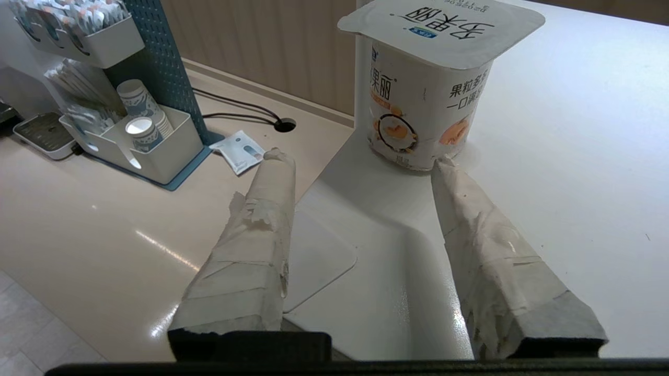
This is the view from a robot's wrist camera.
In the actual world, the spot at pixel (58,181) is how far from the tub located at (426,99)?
96.7 centimetres.
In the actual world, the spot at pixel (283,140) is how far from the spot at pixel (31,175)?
61.7 centimetres.
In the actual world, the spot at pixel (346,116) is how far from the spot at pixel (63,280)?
70.7 centimetres.
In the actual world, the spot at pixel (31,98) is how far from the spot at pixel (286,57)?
68.8 centimetres.
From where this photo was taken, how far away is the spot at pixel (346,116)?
89.6 centimetres.
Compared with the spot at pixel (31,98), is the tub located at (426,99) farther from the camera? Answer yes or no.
No.
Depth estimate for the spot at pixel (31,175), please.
81.7 centimetres.
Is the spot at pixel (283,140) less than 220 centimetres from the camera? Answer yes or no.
Yes.
